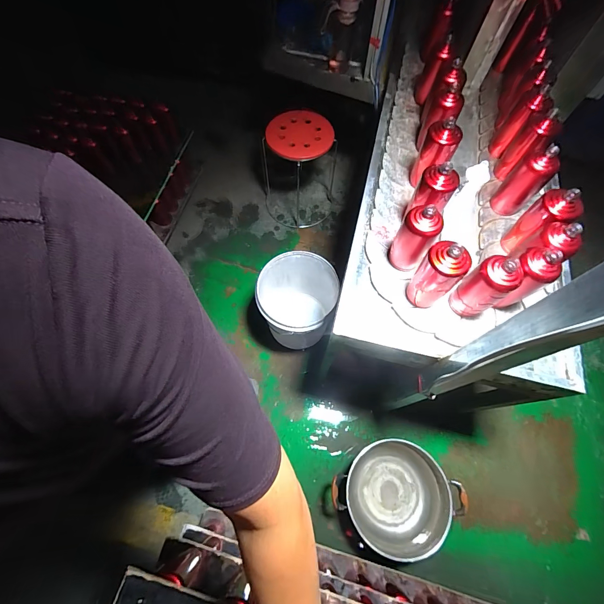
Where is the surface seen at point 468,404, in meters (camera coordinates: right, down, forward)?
(0.547, 0.336, 1.053)

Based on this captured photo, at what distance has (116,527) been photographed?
114.3 centimetres

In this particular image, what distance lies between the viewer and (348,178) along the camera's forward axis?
176.7 cm

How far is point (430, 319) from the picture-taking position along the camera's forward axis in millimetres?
761

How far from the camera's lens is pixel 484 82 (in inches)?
44.37

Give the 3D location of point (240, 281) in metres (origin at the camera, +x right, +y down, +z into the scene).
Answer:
(-0.325, -0.110, 1.663)

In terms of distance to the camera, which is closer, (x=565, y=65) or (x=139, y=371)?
(x=139, y=371)

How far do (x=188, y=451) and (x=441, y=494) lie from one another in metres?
1.13

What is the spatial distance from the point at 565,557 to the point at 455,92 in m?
1.54

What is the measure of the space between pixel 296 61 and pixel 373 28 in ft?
1.09

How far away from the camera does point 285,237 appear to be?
1713 millimetres

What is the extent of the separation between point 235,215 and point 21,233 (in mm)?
1760

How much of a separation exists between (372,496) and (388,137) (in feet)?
3.98

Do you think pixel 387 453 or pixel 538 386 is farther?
pixel 387 453

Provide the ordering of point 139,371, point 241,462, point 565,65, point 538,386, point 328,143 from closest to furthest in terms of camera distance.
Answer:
point 139,371
point 241,462
point 538,386
point 565,65
point 328,143

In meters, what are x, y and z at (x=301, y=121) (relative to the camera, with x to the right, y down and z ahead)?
(-0.003, -0.853, 1.480)

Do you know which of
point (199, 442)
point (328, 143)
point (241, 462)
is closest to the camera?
point (199, 442)

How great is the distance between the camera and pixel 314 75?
1243mm

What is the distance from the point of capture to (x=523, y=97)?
2.975 feet

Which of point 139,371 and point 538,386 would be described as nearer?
point 139,371

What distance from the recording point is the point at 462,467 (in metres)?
1.29

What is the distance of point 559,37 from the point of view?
3.427 feet

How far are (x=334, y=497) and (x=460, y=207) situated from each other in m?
0.97
